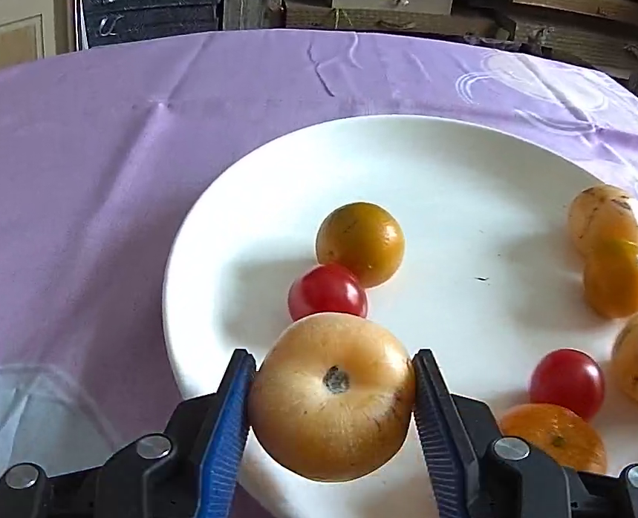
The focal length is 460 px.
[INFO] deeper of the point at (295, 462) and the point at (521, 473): The point at (295, 462)
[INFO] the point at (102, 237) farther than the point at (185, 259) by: 5.9 cm
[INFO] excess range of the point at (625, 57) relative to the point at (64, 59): 75.4 cm
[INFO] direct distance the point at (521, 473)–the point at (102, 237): 24.0 cm
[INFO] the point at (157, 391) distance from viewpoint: 17.7 cm
